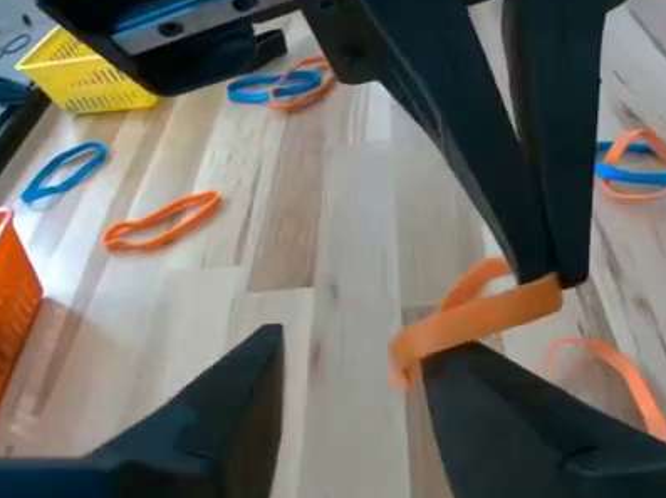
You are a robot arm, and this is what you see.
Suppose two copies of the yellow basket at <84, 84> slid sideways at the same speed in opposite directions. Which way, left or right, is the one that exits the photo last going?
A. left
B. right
B.
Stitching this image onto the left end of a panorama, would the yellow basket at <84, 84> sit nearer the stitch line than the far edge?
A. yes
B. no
B.
